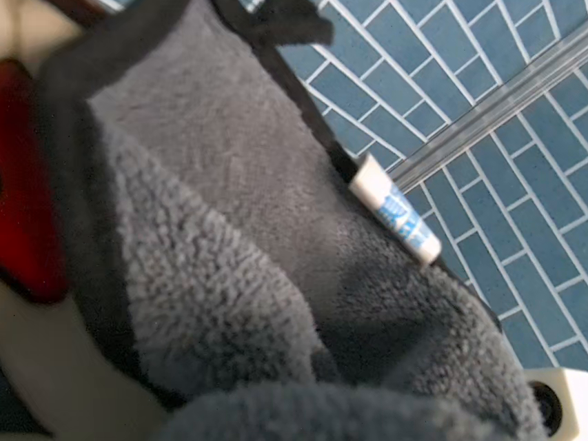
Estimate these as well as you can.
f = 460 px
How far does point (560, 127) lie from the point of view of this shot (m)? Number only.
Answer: 0.685
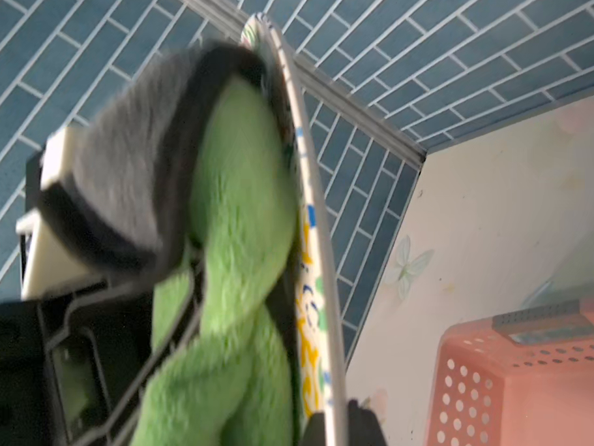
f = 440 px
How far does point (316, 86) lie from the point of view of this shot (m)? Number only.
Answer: 0.771
